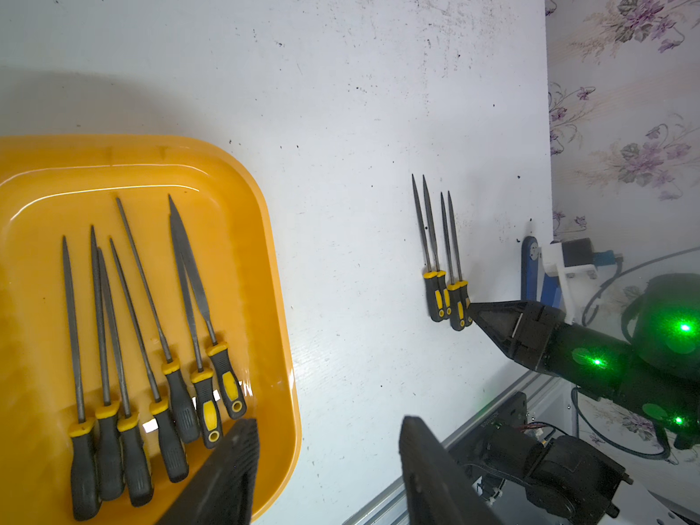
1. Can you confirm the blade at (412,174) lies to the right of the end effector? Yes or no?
yes
